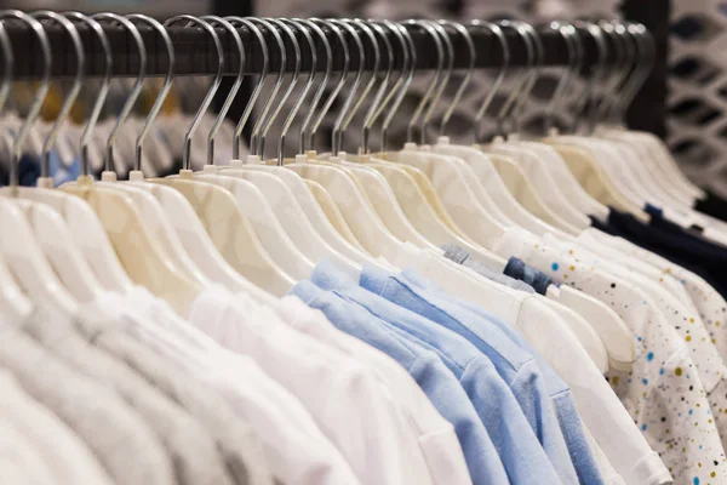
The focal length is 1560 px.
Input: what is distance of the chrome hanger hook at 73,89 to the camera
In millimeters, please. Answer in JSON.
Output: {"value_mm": 827}
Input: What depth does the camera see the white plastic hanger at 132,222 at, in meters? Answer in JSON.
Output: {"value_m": 0.828}
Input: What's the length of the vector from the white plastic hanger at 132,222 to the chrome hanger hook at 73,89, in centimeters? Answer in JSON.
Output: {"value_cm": 7.7}
